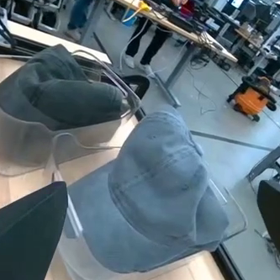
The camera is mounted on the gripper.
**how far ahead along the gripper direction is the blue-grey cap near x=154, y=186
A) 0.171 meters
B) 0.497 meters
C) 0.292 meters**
A

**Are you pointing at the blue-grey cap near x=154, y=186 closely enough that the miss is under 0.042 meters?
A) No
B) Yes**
A

